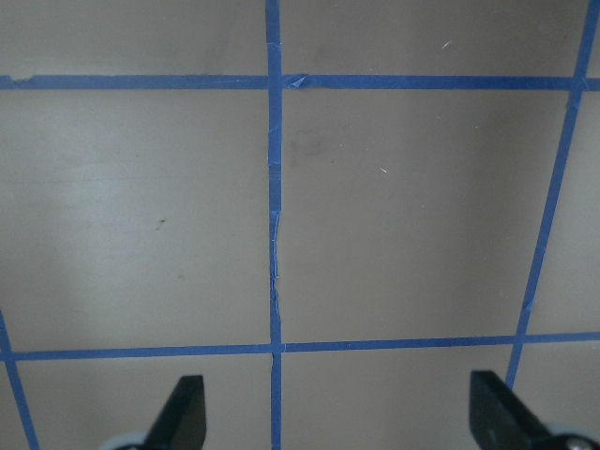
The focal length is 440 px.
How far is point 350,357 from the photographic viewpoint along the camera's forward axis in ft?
1.376

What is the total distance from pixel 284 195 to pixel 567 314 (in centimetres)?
29.9

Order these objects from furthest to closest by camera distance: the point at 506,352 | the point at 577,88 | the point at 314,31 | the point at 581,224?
the point at 506,352, the point at 581,224, the point at 577,88, the point at 314,31

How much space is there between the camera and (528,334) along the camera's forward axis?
0.424 metres

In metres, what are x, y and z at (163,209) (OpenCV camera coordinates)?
(-0.111, -0.014, 0.352)

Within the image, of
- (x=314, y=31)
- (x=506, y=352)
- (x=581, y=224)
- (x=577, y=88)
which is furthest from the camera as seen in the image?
(x=506, y=352)

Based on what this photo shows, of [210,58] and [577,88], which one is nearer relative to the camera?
[210,58]

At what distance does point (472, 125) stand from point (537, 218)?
0.107m

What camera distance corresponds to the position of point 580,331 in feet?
1.401

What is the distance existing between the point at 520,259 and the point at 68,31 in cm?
40.6

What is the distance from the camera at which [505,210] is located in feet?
1.227

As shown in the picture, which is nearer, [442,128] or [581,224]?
[442,128]

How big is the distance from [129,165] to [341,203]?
17.1 cm

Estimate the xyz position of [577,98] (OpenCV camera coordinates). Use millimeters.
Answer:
(219, -101, 342)

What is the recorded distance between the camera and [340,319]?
402 mm

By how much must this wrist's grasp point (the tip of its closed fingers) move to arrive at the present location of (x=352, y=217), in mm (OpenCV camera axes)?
(30, -66, 206)

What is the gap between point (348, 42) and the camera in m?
0.316

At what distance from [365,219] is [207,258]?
138 mm

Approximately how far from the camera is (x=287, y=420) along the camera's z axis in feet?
1.451

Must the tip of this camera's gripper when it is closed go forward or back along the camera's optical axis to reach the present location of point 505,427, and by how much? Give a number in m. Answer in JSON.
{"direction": "back", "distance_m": 0.042}

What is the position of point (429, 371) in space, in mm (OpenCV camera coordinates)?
(128, 144, 432)

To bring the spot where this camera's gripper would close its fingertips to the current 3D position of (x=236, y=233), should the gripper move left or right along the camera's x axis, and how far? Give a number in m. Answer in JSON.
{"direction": "left", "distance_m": 0.066}

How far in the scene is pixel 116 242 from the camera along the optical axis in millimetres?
360

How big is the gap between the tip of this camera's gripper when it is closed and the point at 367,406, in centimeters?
31.4

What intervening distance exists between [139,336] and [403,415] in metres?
0.277

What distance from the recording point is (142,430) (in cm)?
43.4

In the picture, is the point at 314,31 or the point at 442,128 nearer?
the point at 314,31
